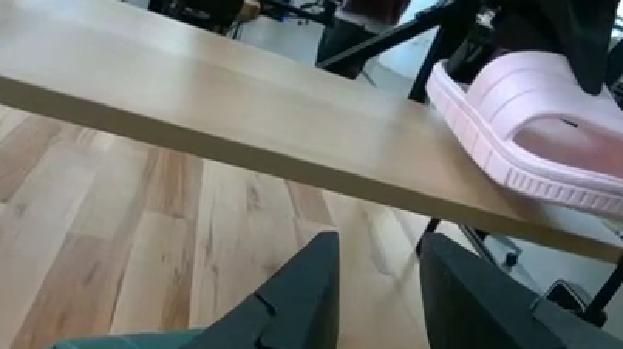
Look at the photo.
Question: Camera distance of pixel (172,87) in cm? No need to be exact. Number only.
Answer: 25

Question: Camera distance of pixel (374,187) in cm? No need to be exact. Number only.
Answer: 24

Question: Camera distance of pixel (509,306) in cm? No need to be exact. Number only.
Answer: 7

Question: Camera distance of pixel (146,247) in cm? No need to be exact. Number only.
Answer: 38

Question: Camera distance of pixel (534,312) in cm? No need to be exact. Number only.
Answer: 7

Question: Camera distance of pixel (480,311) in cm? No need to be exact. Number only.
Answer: 7

